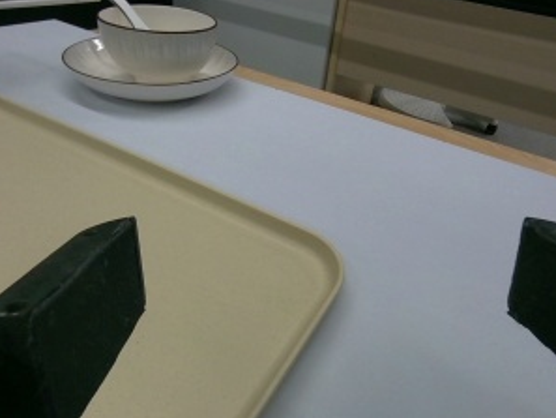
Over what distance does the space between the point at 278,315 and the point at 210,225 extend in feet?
0.266

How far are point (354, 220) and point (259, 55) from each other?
1465mm

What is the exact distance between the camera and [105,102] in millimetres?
407

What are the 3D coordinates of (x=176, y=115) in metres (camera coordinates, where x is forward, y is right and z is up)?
(0.396, -0.097, 0.091)

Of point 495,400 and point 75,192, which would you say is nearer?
point 495,400

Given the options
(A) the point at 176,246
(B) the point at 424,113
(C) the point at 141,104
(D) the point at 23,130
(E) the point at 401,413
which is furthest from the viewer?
(B) the point at 424,113

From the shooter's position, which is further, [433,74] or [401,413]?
[433,74]

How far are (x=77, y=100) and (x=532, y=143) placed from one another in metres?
1.392

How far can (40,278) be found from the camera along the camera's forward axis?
65mm

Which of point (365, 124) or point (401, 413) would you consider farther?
point (365, 124)

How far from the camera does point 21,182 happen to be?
28.1 cm

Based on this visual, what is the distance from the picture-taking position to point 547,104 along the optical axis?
1.198 m

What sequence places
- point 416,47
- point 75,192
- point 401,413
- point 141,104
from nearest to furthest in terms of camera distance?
point 401,413
point 75,192
point 141,104
point 416,47

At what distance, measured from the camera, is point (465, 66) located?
125.8cm

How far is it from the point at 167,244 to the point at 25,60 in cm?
37.7

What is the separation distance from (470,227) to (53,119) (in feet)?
1.108

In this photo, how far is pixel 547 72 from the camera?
1.153m

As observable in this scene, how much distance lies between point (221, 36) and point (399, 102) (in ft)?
2.783

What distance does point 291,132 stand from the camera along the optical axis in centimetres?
38.9

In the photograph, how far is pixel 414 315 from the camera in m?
0.220

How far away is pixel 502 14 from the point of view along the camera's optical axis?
112.7 centimetres

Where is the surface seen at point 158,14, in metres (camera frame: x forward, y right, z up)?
(0.454, -0.133, 0.217)

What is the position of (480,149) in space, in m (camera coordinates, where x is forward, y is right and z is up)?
(0.456, 0.231, 0.068)
